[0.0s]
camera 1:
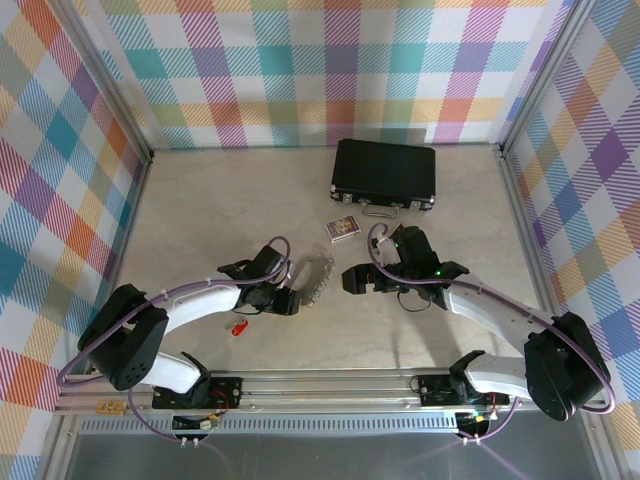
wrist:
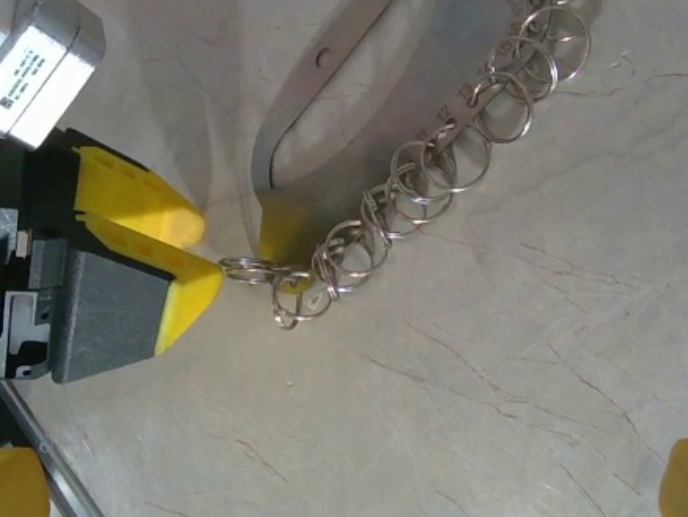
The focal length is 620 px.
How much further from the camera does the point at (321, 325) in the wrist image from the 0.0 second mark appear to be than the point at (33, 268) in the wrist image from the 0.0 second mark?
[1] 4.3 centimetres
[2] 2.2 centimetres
1
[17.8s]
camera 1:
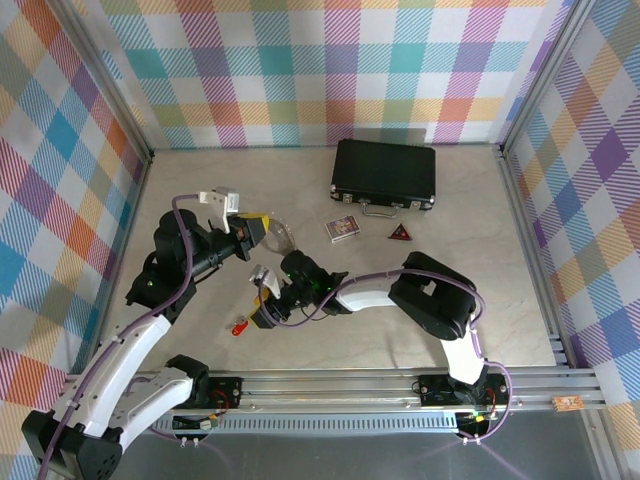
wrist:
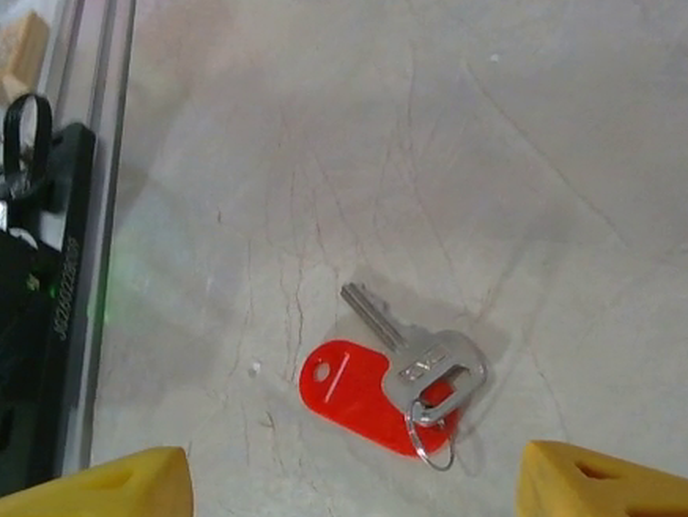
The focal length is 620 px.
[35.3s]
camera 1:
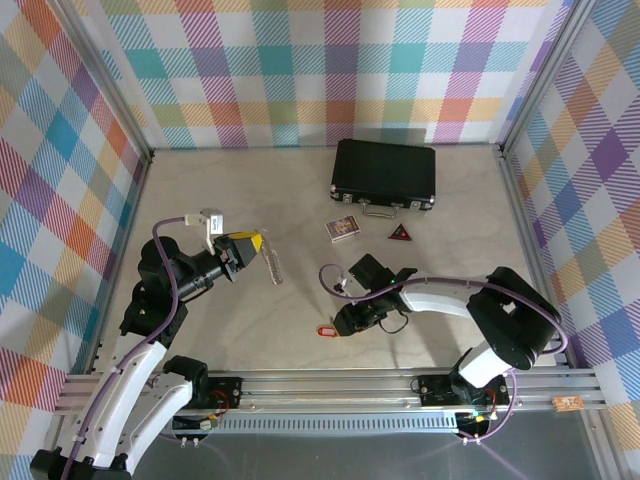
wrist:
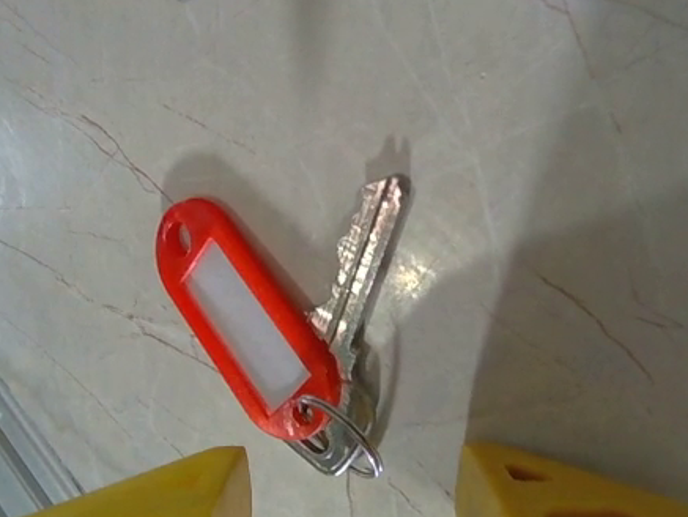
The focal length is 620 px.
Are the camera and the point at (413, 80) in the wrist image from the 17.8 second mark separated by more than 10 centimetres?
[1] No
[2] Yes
2
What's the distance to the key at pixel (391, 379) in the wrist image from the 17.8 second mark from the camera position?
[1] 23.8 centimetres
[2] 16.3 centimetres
2
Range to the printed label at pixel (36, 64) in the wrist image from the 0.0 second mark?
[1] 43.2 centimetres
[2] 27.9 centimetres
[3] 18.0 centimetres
3
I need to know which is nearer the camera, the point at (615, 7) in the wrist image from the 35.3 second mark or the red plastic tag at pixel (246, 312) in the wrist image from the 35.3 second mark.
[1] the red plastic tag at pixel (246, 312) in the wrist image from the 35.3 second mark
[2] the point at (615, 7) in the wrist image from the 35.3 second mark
2
